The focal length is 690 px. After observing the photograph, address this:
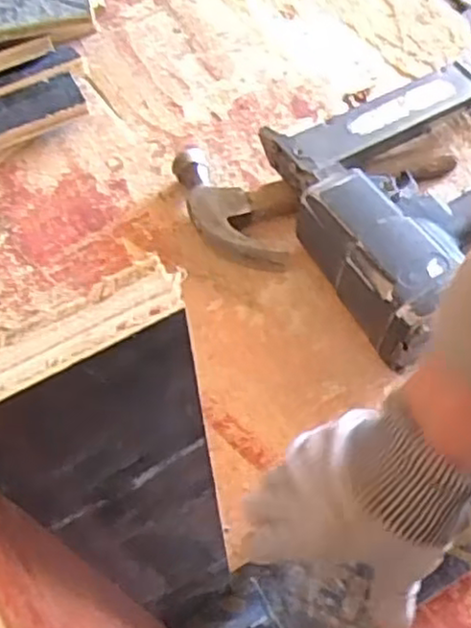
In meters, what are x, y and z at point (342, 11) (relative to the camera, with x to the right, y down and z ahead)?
(0.114, -0.320, 0.762)

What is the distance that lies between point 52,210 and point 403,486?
40.6cm

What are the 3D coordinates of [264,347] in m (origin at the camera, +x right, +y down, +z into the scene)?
(0.023, 0.027, 0.550)

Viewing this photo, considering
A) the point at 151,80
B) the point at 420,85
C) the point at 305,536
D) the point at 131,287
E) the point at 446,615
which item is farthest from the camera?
the point at 151,80

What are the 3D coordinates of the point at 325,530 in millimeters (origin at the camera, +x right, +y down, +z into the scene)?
(51, 122, 381)

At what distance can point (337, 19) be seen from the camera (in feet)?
2.485

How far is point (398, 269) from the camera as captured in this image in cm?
49.7

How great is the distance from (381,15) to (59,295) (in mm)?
456

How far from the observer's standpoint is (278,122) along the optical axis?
2.207 ft

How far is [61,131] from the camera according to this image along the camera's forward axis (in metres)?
0.658

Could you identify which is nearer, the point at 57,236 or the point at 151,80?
the point at 57,236

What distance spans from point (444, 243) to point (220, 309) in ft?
0.601

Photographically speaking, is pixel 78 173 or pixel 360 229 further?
pixel 78 173

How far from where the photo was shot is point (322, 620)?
0.433 meters

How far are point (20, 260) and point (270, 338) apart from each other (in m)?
0.225

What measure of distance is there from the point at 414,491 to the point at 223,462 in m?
0.184

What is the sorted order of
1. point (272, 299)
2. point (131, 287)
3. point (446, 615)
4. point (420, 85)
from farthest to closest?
point (420, 85) > point (272, 299) > point (446, 615) > point (131, 287)

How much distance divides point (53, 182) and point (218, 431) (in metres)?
0.281

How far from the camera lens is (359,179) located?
0.553 meters

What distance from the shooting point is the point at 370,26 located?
74.7 centimetres

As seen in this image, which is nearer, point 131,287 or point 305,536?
point 131,287

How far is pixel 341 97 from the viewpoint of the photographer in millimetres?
693

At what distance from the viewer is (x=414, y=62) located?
0.717 meters
